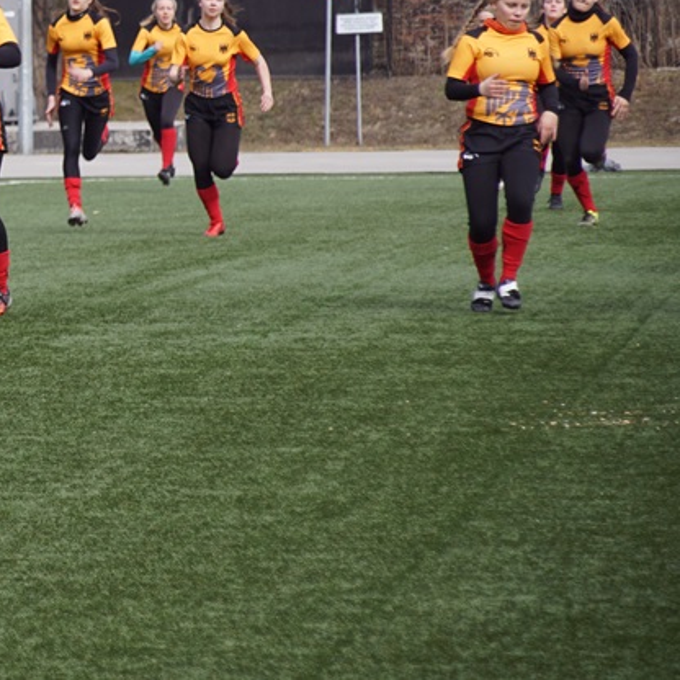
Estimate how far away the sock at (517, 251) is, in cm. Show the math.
Edge pixels: (511, 220), (510, 281)
Physical size ≈ 28.8 cm
Apparent size = √((511 − 510)² + (281 − 220)²) = 61 px
Focal length ≈ 8120 px
Depth = focal length × physical size ÷ apparent size = 8120 × 28.8 ÷ 61 = 3833.7 cm
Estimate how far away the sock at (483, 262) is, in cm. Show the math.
Edge pixels: (483, 242), (490, 288)
Physical size ≈ 21.6 cm
Apparent size = √((490 − 483)² + (288 − 242)²) = 47 px
Depth = focal length × physical size ÷ apparent size = 8120 × 21.6 ÷ 47 = 3731.7 cm
